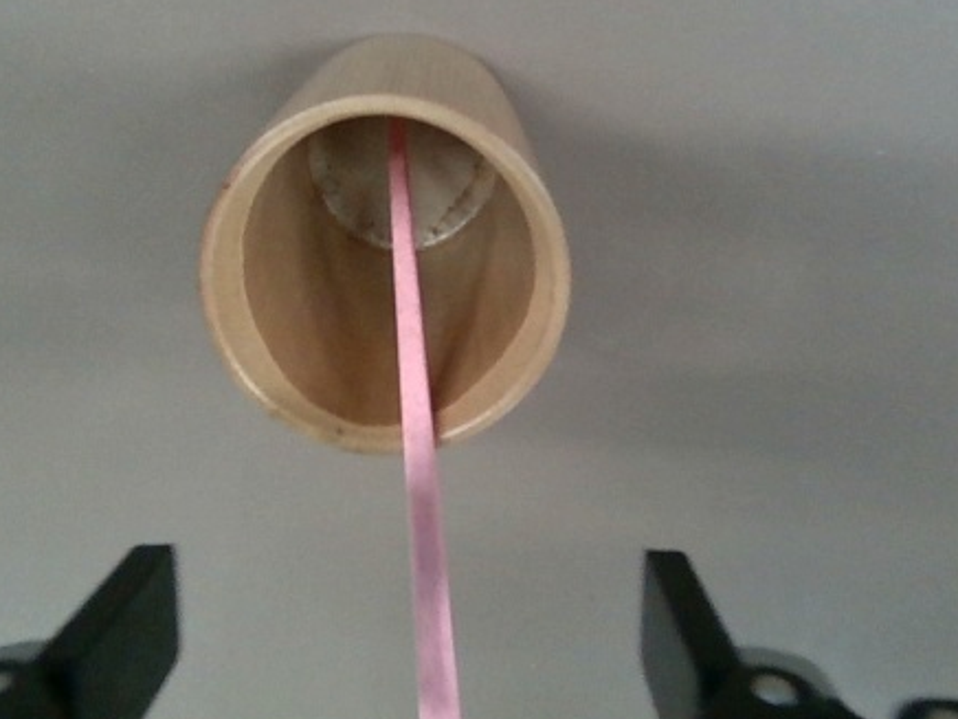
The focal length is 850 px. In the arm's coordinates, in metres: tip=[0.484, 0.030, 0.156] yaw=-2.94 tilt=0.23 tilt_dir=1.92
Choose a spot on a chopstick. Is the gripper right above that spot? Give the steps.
Chopstick: pixel (425, 480)
Where the gripper would land: (418, 536)
Offset right in the picture ≈ 0.002 m
Offset up in the picture ≈ 0.005 m
Picture right, in the arm's axes = (cos(yaw), sin(yaw)) = (cos(-2.94), sin(-2.94)) = (-0.980, -0.200)
Picture up, in the arm's axes = (-sin(yaw), cos(yaw)) = (0.200, -0.980)
Move = offset right × picture right + offset up × picture up = 0.002 × (-0.980, -0.200) + 0.005 × (0.200, -0.980) = (-0.001, -0.005) m
Goal = tip + move = (0.484, 0.030) + (-0.001, -0.005) = (0.483, 0.025) m
Distance to move = √((-0.001)² + (-0.005)²) = 0.005 m
Lined up (within 0.02 m)? 0.005 < 0.02, so yes
